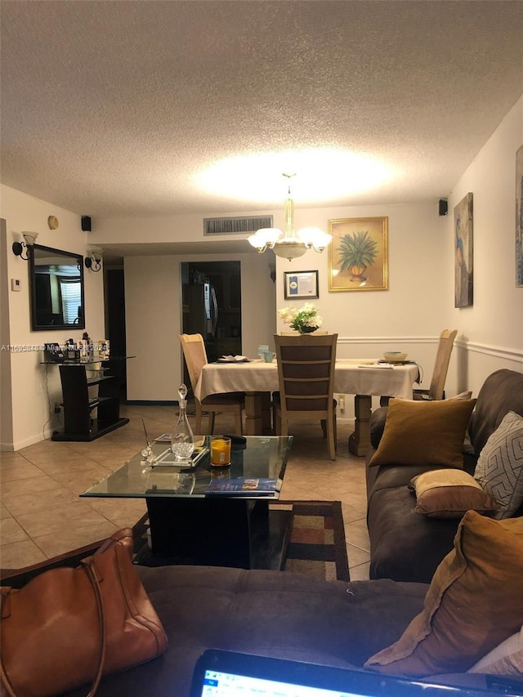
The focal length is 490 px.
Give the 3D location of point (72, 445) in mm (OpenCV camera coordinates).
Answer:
(-1792, 921, 4609)

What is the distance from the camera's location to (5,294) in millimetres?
4383

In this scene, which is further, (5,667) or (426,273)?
(426,273)

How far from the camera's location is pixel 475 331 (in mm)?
3969

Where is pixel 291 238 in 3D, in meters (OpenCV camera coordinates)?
(0.27, -0.98, 4.33)

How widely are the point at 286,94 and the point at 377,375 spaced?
2.28m

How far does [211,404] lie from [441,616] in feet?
12.1

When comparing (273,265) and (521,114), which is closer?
(521,114)

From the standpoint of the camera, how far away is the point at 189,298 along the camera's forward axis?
23.4 ft

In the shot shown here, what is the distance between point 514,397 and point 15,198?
14.6 ft

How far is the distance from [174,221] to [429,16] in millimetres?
4064

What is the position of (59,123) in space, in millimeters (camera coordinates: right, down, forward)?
(-1291, -1434, 3105)

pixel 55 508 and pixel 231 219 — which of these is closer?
pixel 55 508

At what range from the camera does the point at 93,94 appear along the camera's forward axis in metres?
2.70

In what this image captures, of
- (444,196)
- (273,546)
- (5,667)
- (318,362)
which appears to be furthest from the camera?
(444,196)

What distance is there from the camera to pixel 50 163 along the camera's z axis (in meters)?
3.87

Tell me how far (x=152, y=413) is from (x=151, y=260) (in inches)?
84.0

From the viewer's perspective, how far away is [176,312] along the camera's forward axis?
265 inches

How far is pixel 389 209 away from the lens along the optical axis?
5.37m

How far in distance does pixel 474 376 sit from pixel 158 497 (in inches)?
120

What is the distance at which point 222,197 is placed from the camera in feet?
16.3

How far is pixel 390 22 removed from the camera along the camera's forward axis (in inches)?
81.9

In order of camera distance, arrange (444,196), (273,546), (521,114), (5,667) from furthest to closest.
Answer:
1. (444,196)
2. (521,114)
3. (273,546)
4. (5,667)
